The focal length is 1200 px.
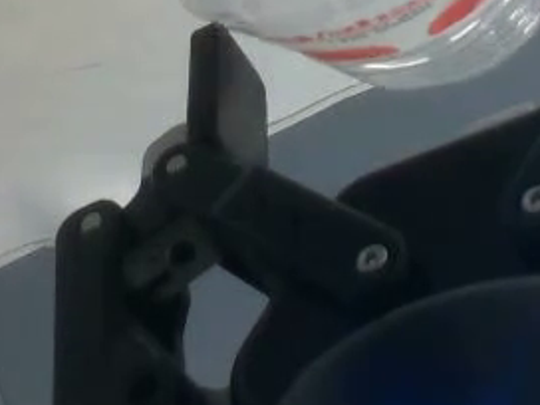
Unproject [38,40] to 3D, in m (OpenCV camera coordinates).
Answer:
(-0.069, -0.048, 0.356)

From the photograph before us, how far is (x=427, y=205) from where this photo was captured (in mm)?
153

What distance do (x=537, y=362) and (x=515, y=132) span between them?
0.172 ft

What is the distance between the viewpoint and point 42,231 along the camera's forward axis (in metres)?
0.663

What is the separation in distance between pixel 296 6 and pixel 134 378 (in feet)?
0.256

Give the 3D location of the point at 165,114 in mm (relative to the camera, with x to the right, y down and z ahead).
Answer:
(-45, -38, 518)

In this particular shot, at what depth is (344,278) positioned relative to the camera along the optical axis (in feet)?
0.468

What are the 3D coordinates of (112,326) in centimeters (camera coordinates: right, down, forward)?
(-2.2, 1.7, 16.7)

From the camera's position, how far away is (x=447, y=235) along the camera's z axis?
14.7cm

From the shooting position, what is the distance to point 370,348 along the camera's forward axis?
12.1 centimetres

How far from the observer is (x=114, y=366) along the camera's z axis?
0.162 meters

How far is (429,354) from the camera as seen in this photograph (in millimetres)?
117

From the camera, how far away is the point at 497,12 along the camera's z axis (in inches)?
10.56

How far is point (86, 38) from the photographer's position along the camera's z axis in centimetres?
37.3
